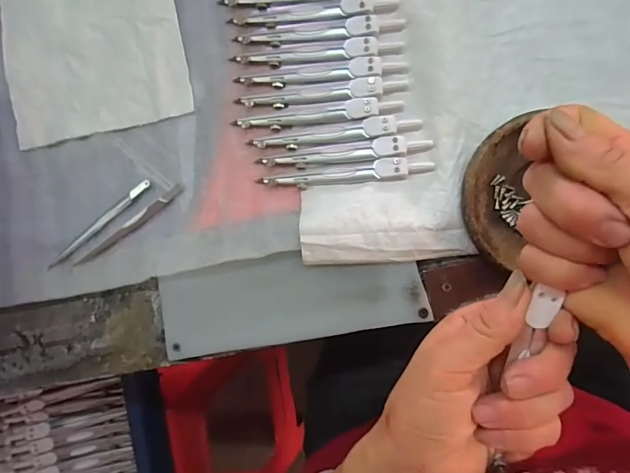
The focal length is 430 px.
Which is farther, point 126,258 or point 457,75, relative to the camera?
point 126,258

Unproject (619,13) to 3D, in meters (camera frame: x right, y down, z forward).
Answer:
(0.216, -0.157, 0.281)

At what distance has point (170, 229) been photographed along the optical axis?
0.343 m

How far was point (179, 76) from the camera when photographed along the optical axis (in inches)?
13.27

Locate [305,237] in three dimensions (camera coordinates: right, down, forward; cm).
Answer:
(-0.6, 0.1, 30.2)

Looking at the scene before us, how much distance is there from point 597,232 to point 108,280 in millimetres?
335

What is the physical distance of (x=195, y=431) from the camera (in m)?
0.581

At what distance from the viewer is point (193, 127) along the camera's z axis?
338 mm

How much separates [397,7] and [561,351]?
0.255 metres

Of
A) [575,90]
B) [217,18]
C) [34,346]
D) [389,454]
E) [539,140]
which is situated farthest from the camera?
[34,346]

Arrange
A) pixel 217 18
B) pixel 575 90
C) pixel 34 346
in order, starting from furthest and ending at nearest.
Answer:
1. pixel 34 346
2. pixel 217 18
3. pixel 575 90

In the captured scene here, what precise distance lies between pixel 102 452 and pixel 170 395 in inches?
3.36

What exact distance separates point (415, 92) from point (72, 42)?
27.9cm

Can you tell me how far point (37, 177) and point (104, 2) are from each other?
0.151 metres

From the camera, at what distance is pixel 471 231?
11.28 inches

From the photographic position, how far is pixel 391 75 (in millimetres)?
308

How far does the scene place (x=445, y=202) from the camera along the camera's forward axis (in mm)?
293

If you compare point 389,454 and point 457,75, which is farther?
point 457,75

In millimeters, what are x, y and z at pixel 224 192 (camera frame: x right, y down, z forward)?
(-70, -35, 333)

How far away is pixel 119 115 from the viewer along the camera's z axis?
0.347m

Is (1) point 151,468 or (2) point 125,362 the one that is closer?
(2) point 125,362

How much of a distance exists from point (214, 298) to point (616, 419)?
30.0cm

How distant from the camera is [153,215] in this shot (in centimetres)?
34.5
